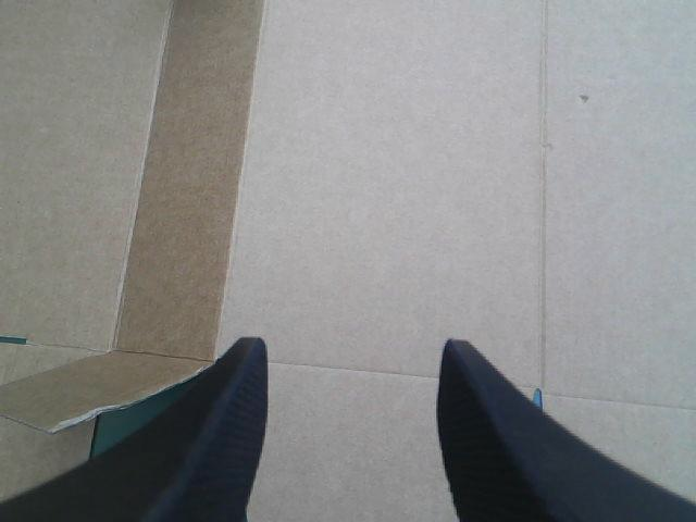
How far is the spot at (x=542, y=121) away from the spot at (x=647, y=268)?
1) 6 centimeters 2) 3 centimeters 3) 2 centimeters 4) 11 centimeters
4) 11 centimeters
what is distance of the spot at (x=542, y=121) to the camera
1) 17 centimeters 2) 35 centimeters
2) 35 centimeters
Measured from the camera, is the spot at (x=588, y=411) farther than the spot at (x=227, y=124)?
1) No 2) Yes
1) No
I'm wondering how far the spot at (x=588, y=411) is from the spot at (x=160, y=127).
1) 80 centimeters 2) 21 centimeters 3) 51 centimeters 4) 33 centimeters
4) 33 centimeters
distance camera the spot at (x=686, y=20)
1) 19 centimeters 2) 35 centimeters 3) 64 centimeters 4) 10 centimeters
2) 35 centimeters
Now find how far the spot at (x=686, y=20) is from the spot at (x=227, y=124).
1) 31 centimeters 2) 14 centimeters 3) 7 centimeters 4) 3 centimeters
1) 31 centimeters
